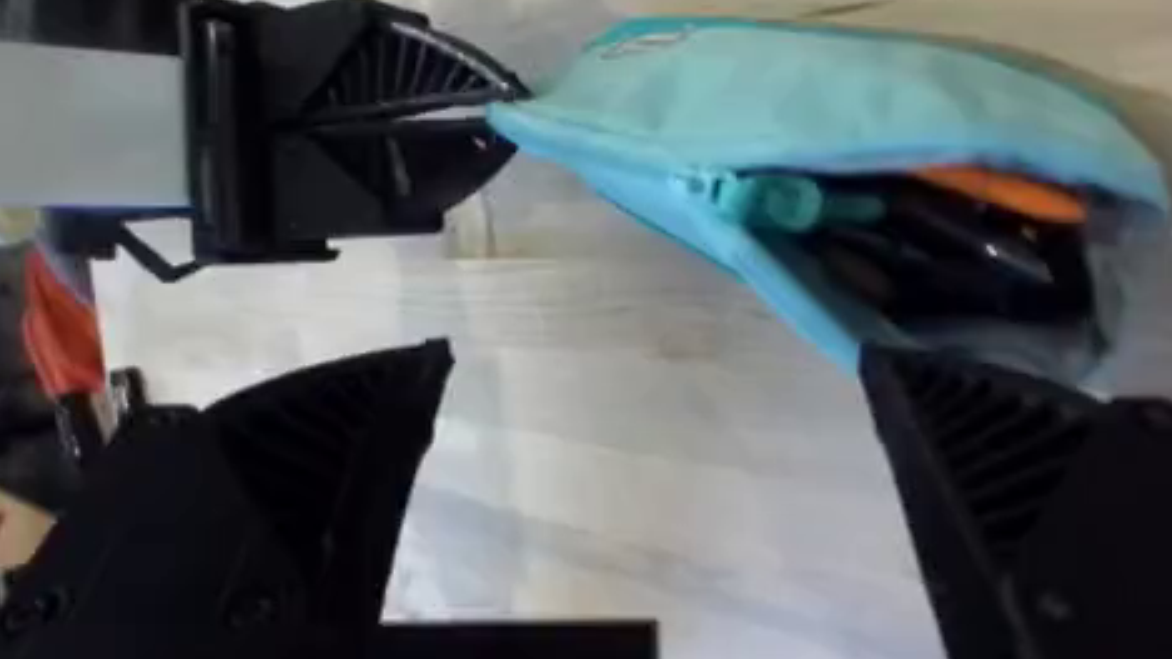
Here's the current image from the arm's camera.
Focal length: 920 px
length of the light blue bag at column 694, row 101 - 7.7 inches.
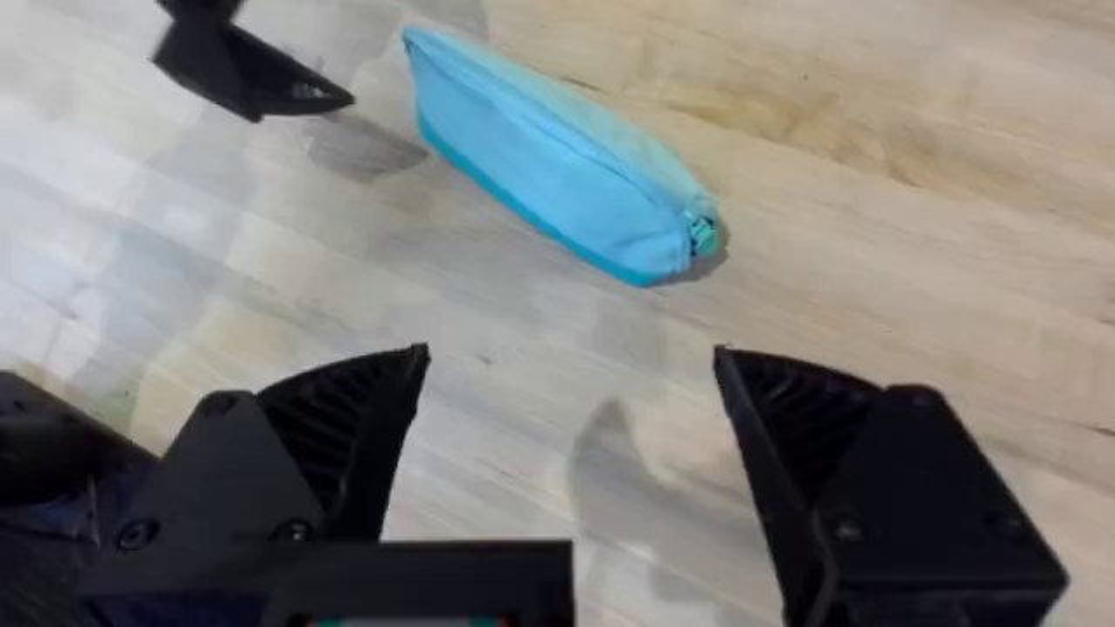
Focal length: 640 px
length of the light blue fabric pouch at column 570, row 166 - 9.2 inches.
